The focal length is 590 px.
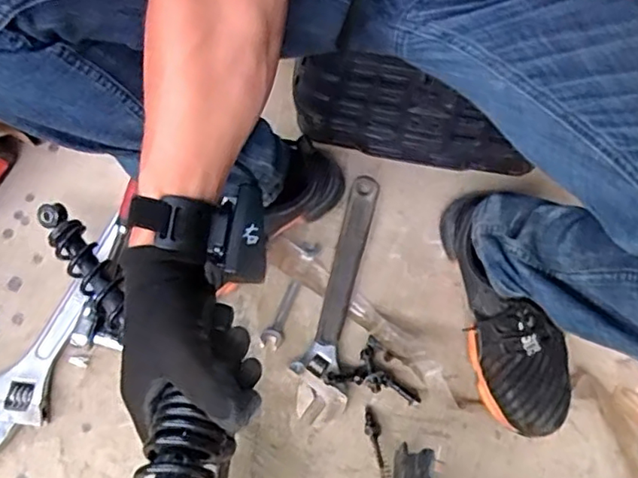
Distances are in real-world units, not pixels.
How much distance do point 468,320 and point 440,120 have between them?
23.5 cm

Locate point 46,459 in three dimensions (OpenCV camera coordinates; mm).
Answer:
(-306, 248, 661)

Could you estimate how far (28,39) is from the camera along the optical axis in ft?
1.255

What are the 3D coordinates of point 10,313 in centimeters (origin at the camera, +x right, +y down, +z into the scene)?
(-36.6, 8.8, 69.8)

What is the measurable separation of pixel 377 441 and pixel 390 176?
317mm

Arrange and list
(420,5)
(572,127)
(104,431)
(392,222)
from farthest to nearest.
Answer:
(392,222) → (104,431) → (420,5) → (572,127)

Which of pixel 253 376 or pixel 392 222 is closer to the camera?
pixel 253 376

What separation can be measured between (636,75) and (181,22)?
0.281 metres

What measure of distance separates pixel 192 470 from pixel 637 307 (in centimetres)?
30.3

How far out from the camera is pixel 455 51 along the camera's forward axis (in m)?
0.453

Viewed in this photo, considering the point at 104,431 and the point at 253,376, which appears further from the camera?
the point at 104,431

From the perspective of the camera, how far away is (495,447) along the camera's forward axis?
2.169ft

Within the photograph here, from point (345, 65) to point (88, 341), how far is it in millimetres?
417

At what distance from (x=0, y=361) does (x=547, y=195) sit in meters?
0.686

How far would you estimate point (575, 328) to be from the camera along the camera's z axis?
517mm

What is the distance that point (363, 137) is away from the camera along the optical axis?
0.711m

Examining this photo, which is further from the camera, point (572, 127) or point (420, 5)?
point (420, 5)

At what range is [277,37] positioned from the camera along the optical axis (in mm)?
412

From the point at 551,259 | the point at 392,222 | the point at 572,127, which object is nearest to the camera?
the point at 572,127

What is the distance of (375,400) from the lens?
26.51 inches

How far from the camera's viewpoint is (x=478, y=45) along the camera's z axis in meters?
0.436

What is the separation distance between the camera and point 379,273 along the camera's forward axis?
2.331 feet

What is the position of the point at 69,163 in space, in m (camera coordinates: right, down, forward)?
(-0.316, -0.096, 0.747)
